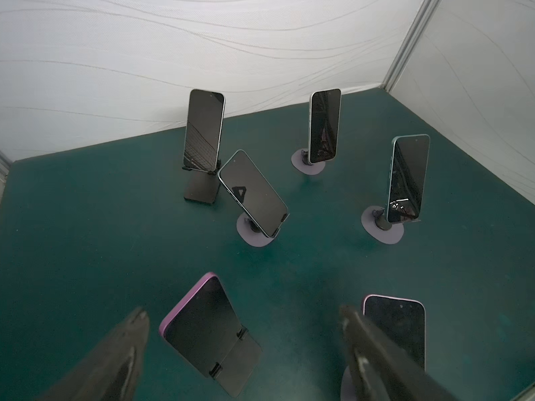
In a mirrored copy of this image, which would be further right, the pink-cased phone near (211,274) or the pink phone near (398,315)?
the pink-cased phone

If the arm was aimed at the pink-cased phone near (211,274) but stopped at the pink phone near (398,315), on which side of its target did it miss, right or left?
right

